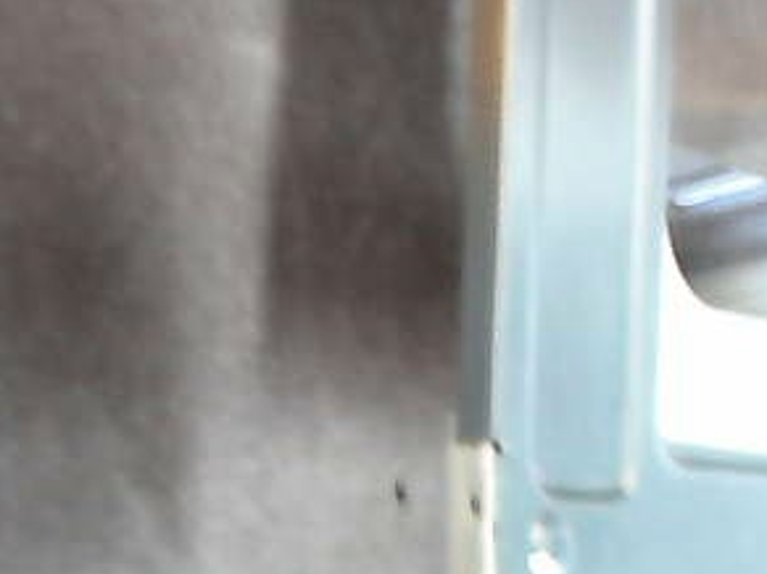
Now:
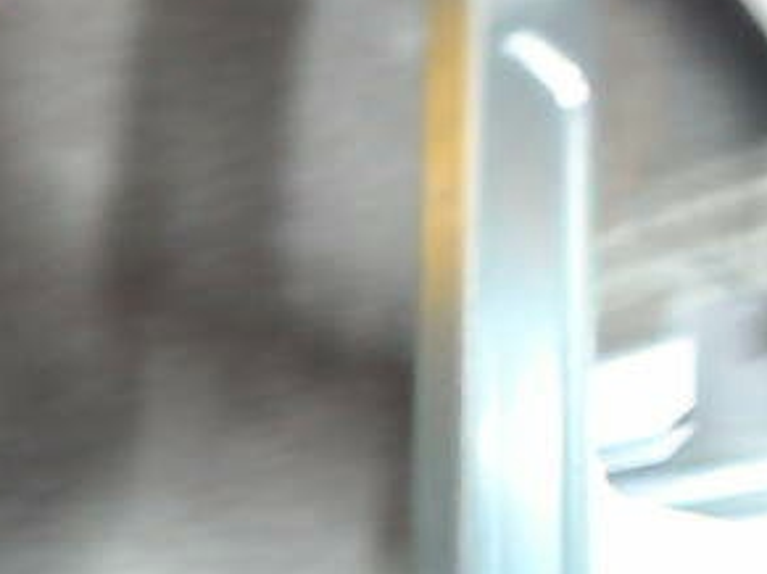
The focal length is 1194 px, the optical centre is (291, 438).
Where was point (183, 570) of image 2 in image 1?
[396, 418]
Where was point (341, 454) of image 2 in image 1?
hidden
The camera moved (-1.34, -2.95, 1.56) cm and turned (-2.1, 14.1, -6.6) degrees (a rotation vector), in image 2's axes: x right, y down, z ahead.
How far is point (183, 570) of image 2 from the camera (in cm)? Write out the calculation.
Same point in image 1: (396, 418)
Lens distortion: small
Without the rotation = (396, 418) rotated by (2.1, -14.1, 6.6) degrees = (105, 369)
Disparity in y = 369 - 570 = -201 px
Pixels from centre = 369 - 438 = -69 px
Depth = (focal length * move down - pixels from centre * move ahead) / disparity = (1194 * (-2.95) - (-69) * 1.56) / (-201) = (-3522.3 - (-107.64)) / (-201) = -3414.66 / (-201) = 17.0 cm
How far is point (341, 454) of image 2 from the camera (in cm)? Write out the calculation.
Same point in image 1: hidden, so can't triangulate
Depth ≈ 19.9 cm
